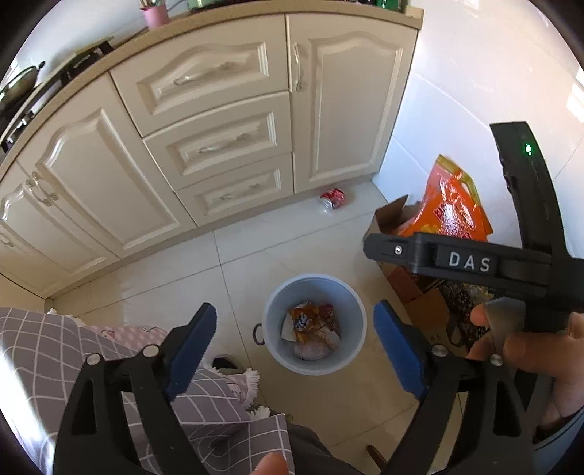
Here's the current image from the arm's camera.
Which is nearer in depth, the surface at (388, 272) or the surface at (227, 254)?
The surface at (388, 272)
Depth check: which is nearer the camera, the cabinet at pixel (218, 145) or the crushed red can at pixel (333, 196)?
The cabinet
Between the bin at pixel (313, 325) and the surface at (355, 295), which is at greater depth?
The bin at pixel (313, 325)
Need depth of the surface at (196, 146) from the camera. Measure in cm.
53.1 cm
